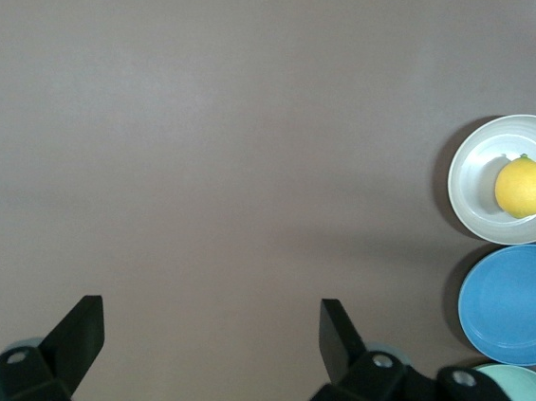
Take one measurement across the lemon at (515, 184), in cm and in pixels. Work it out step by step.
True size ~ 8.5 cm
Opposite edges: (515, 159), (515, 217)
Size in the image = 217 - 159 = 58 px
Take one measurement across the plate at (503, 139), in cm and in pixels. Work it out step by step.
True size ~ 18.6 cm
Opposite edges: (491, 120), (491, 241)
Size in the image = 241 - 120 = 121 px
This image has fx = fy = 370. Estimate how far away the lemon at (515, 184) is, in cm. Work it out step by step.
Depth = focal length * true size / size in the image = 370 * 8.5 / 58 = 54.2 cm
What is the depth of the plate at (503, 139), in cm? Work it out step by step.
Depth = focal length * true size / size in the image = 370 * 18.6 / 121 = 56.9 cm
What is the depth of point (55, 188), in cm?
62.3
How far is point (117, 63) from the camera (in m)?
0.594
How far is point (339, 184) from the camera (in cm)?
59.3
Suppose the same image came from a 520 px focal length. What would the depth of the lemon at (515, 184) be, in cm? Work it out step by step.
Depth = focal length * true size / size in the image = 520 * 8.5 / 58 = 76.2 cm
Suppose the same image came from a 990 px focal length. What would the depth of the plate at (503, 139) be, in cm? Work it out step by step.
Depth = focal length * true size / size in the image = 990 * 18.6 / 121 = 152.2 cm
